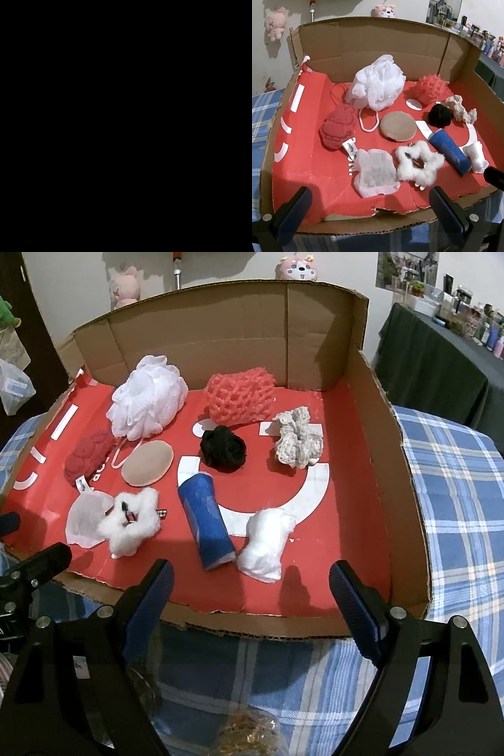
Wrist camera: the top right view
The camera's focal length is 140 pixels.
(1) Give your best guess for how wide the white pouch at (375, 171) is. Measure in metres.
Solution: About 0.044m.
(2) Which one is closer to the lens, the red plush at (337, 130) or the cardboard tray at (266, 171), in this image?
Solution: It's the cardboard tray.
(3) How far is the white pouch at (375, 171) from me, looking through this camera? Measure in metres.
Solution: It's 0.154m away.
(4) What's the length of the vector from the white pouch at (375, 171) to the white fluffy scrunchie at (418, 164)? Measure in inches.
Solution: That's roughly 2.3in.
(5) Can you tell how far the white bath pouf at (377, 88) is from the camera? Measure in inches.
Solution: 7.3in from the camera.
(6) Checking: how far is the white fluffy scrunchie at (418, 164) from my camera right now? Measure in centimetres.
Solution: 17.2cm, roughly.
